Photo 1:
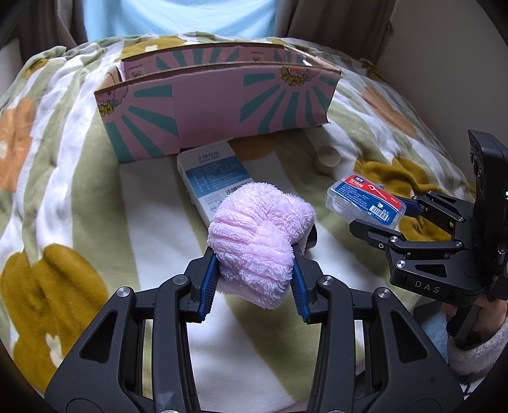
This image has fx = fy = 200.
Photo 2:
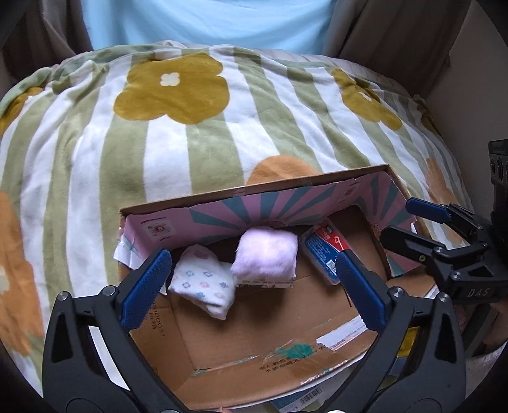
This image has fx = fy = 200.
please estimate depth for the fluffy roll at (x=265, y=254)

Close to 0.178 metres.

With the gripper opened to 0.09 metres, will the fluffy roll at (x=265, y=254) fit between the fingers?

Yes

